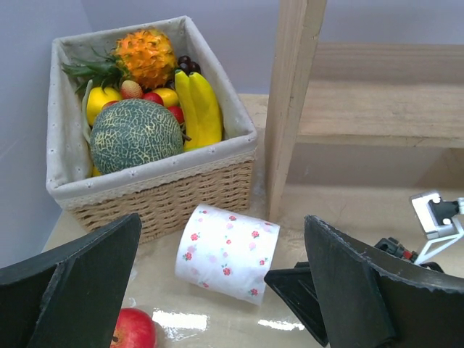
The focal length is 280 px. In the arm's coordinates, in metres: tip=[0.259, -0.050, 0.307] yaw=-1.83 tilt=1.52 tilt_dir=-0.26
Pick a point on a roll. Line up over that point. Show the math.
Roll: at (226, 246)
Going straight down, the gripper lands at: (231, 331)
Error right in the image ≈ -0.004 m
Error up in the image ≈ 0.074 m
Image right, in the arm's axes = (cos(yaw), sin(yaw)) = (cos(-1.83), sin(-1.83)) = (-0.256, -0.967)
Image up, in the arm's axes = (-sin(yaw), cos(yaw)) = (0.967, -0.256)
Move = error right × image right + error up × image up = -0.004 × (-0.256, -0.967) + 0.074 × (0.967, -0.256) = (0.073, -0.015) m
Target = tip + move = (0.259, -0.050) + (0.073, -0.015) = (0.332, -0.065) m
Length of the move = √(0.073² + (-0.015)²) = 0.075 m
Lined up to begin with (within 0.02 m)? 0.075 ≥ 0.02, so no
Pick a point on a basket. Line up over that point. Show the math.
Basket: at (163, 190)
Going straight down, the gripper lands at: (231, 331)
Error right in the image ≈ -0.088 m
Error up in the image ≈ 0.145 m
Image right, in the arm's axes = (cos(yaw), sin(yaw)) = (cos(-1.83), sin(-1.83)) = (-0.256, -0.967)
Image up, in the arm's axes = (-sin(yaw), cos(yaw)) = (0.967, -0.256)
Move = error right × image right + error up × image up = -0.088 × (-0.256, -0.967) + 0.145 × (0.967, -0.256) = (0.163, 0.048) m
Target = tip + move = (0.259, -0.050) + (0.163, 0.048) = (0.422, -0.002) m
Length of the move = √(0.163² + 0.048²) = 0.170 m
Lined up to begin with (within 0.02 m)? 0.170 ≥ 0.02, so no
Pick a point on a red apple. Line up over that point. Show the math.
Red apple: at (134, 330)
Going straight down, the gripper lands at: (231, 331)
Error right in the image ≈ -0.111 m
Error up in the image ≈ -0.010 m
Image right, in the arm's axes = (cos(yaw), sin(yaw)) = (cos(-1.83), sin(-1.83)) = (-0.256, -0.967)
Image up, in the arm's axes = (-sin(yaw), cos(yaw)) = (0.967, -0.256)
Move = error right × image right + error up × image up = -0.111 × (-0.256, -0.967) + (-0.010) × (0.967, -0.256) = (0.019, 0.110) m
Target = tip + move = (0.259, -0.050) + (0.019, 0.110) = (0.278, 0.060) m
Length of the move = √(0.019² + 0.110²) = 0.112 m
Lined up to begin with (within 0.02 m)? 0.112 ≥ 0.02, so no
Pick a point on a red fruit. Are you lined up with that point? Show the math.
Red fruit: at (131, 90)
Going straight down, the gripper lands at: (231, 331)
Error right in the image ≈ -0.164 m
Error up in the image ≈ 0.329 m
Image right, in the arm's axes = (cos(yaw), sin(yaw)) = (cos(-1.83), sin(-1.83)) = (-0.256, -0.967)
Image up, in the arm's axes = (-sin(yaw), cos(yaw)) = (0.967, -0.256)
Move = error right × image right + error up × image up = -0.164 × (-0.256, -0.967) + 0.329 × (0.967, -0.256) = (0.360, 0.074) m
Target = tip + move = (0.259, -0.050) + (0.360, 0.074) = (0.619, 0.024) m
Length of the move = √(0.360² + 0.074²) = 0.368 m
Lined up (within 0.02 m)? 0.368 ≥ 0.02, so no
